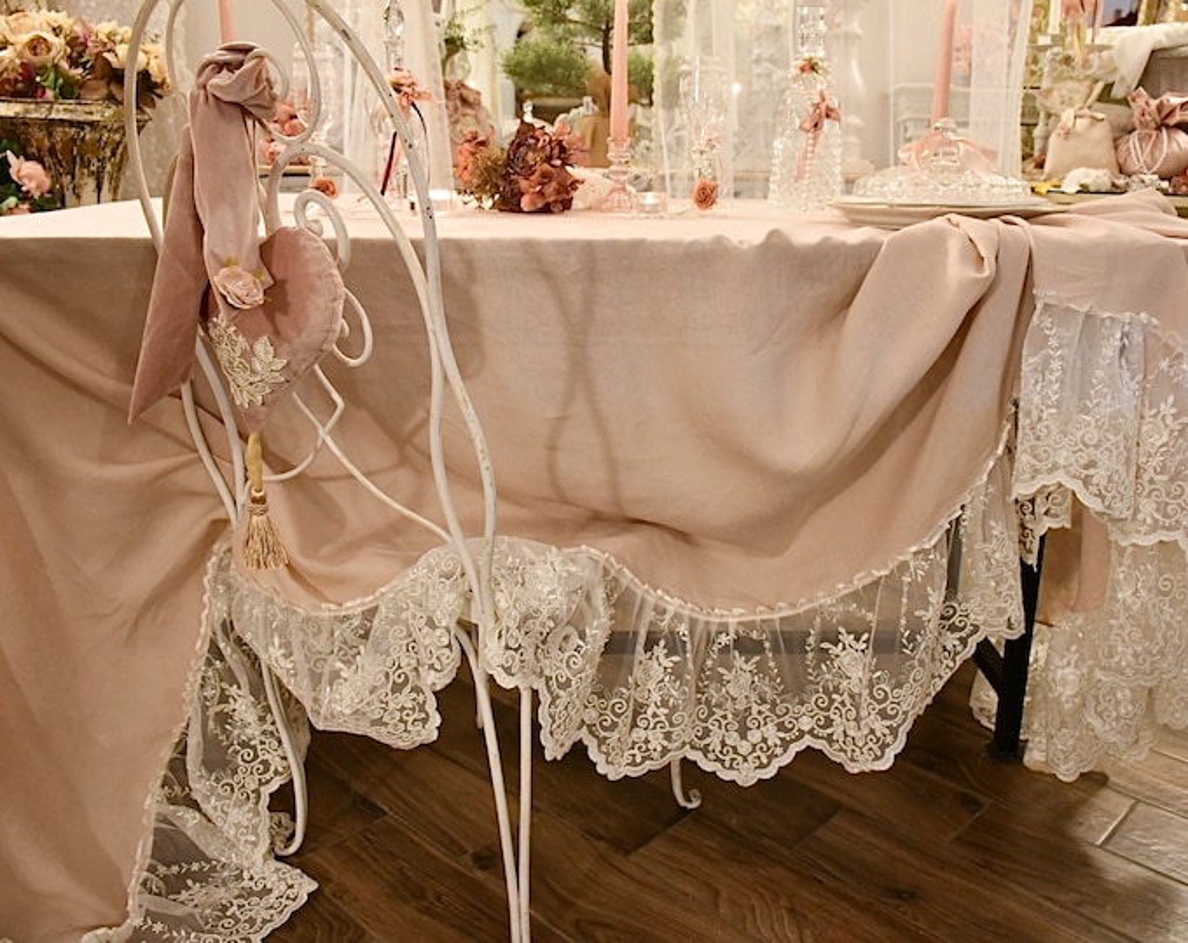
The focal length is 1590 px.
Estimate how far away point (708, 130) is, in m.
2.071
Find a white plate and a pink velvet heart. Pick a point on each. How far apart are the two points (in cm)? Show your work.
White plate: pixel (933, 210), depth ≈ 166.1 cm
Pink velvet heart: pixel (278, 323), depth ≈ 148.2 cm
Difference in the image plane ≈ 66.2 cm
Depth difference = 166.1 - 148.2 = 17.9 cm
Distance = sqrt(difference in the image plane^2 + depth difference^2) = sqrt(66.2^2 + 17.9^2) = 68.6 cm
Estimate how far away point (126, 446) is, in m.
1.710
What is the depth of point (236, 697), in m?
1.793
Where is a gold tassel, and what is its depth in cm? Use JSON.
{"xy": [259, 517], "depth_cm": 160.7}
